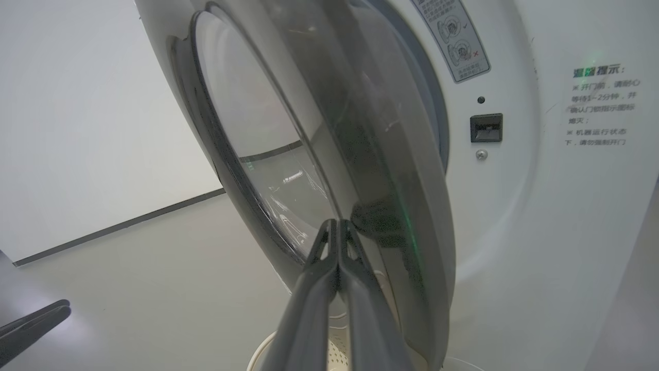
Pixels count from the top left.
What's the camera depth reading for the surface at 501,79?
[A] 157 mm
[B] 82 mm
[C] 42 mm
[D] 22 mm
A
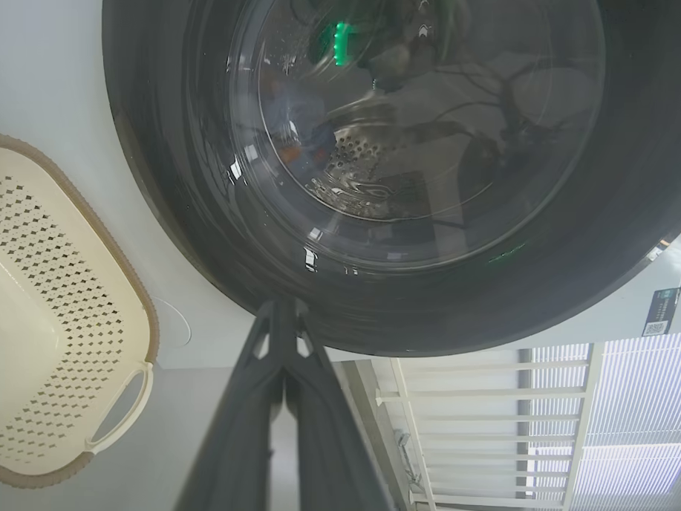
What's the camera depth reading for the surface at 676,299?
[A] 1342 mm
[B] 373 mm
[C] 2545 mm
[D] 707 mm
B
